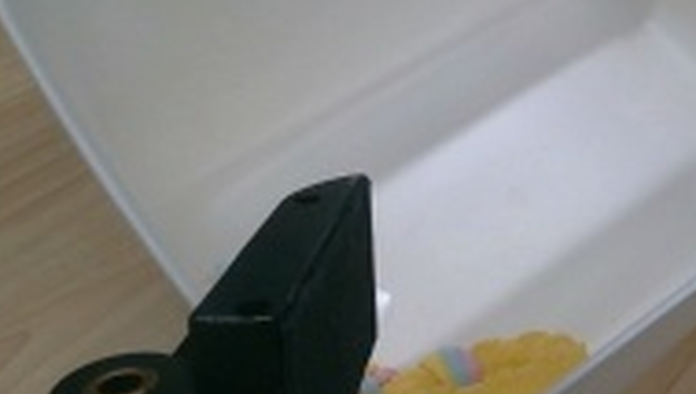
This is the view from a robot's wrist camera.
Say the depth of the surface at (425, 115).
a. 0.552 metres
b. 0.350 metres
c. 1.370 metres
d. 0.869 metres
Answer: b.
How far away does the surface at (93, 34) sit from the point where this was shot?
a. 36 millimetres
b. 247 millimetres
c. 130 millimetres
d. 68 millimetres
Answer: b.
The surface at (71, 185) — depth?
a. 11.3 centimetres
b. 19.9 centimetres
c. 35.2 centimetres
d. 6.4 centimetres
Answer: c.
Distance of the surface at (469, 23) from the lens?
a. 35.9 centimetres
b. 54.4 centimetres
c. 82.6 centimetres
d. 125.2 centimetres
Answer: a.
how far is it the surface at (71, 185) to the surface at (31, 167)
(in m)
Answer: 0.020 metres
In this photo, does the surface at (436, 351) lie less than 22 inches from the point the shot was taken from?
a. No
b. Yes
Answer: b.
